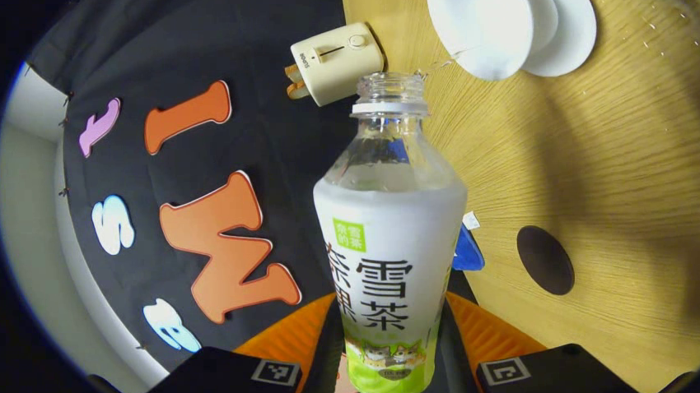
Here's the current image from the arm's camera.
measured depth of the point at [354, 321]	104 millimetres
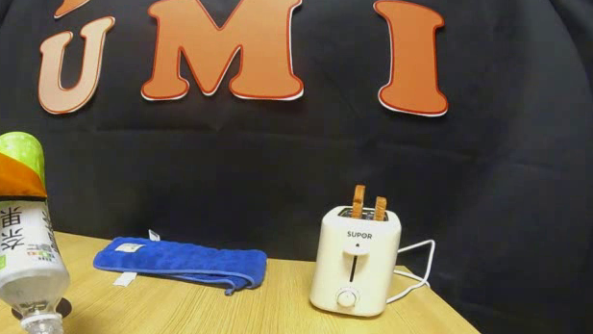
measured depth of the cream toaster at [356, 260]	385 millimetres
